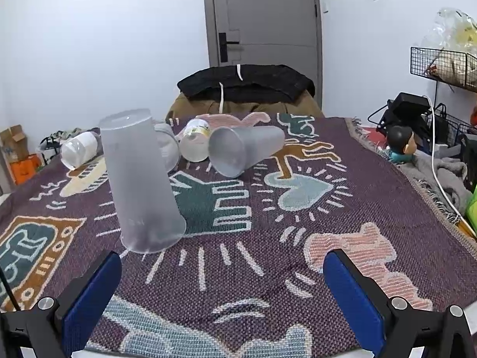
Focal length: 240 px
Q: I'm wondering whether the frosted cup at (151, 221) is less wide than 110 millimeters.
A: Yep
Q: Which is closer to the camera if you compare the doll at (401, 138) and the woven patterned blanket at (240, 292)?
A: Between the doll at (401, 138) and the woven patterned blanket, the one closer to the camera is the woven patterned blanket.
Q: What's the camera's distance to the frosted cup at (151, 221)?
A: From where the picture was taken, the frosted cup at (151, 221) is about 256 millimeters away.
